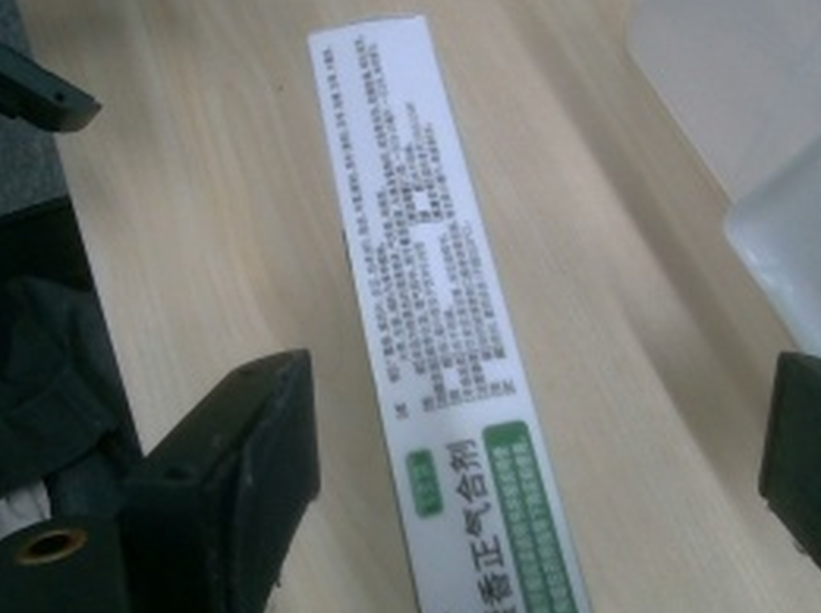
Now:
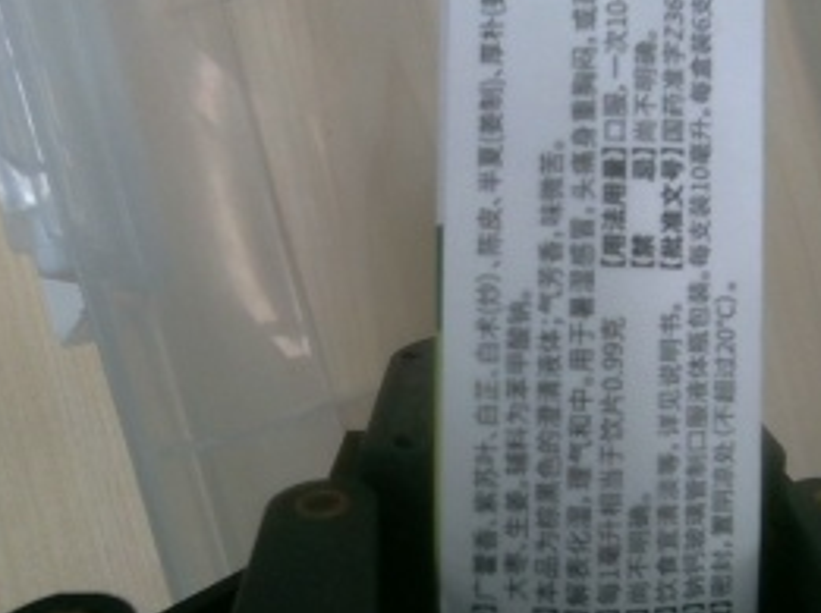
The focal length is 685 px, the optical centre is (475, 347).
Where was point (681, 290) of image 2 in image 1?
moved
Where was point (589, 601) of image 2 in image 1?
moved
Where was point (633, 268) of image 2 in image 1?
moved
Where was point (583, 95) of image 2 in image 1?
moved
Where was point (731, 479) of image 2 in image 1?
moved
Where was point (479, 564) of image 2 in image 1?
moved
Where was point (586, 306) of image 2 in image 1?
moved
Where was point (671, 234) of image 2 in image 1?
moved
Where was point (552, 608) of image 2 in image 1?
moved
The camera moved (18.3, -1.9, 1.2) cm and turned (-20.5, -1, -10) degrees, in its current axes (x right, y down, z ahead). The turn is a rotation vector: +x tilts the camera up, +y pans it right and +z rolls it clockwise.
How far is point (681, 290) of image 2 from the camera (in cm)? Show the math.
Same point in image 1: it moved, so can't triangulate
Estimated depth ≈ 6.6 cm
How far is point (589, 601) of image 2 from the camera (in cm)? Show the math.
Same point in image 1: it moved, so can't triangulate
Estimated depth ≈ 6.5 cm
